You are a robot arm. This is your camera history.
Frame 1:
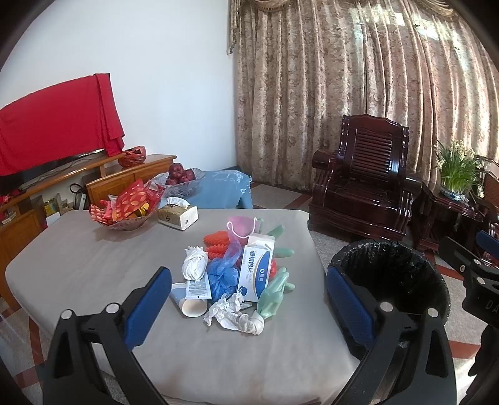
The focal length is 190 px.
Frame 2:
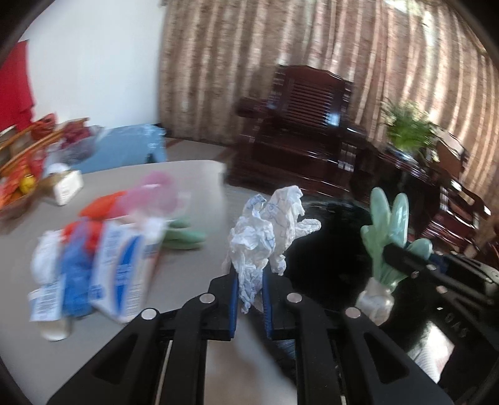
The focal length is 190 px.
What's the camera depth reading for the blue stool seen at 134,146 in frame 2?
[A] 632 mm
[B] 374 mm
A
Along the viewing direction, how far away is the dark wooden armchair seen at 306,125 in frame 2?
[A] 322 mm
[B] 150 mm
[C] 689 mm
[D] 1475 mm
D
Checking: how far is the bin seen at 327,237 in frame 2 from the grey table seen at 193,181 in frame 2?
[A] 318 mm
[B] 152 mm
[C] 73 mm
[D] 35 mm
A
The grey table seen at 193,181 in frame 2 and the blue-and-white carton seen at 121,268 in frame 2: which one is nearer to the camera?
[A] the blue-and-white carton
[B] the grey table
A
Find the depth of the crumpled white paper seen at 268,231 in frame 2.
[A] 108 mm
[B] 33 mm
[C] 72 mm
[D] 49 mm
A
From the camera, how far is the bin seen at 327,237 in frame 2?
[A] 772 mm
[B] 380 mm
B
